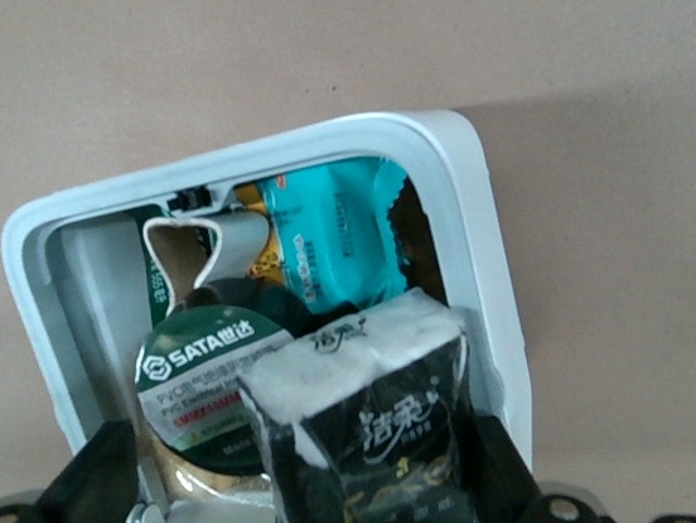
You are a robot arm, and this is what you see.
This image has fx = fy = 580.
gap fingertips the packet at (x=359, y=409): 3.9 centimeters
